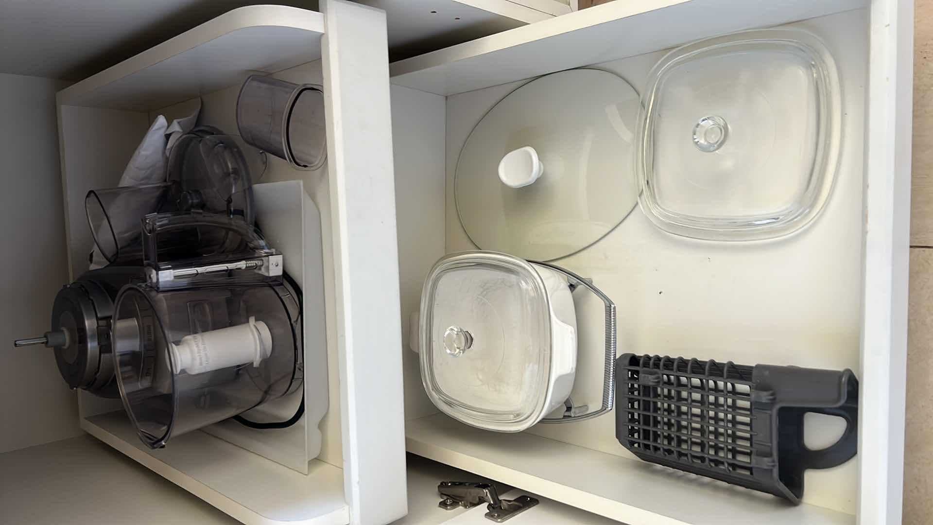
is the camera less than 40 cm away from the glass casserole lid at (740,135)
A. Yes
B. No
B

is the camera less than 80 cm away from the clear plastic attachment at (202,353)
A. No
B. Yes
A

is the camera less than 140 cm away from the slotted plastic basket
A. Yes
B. No
A

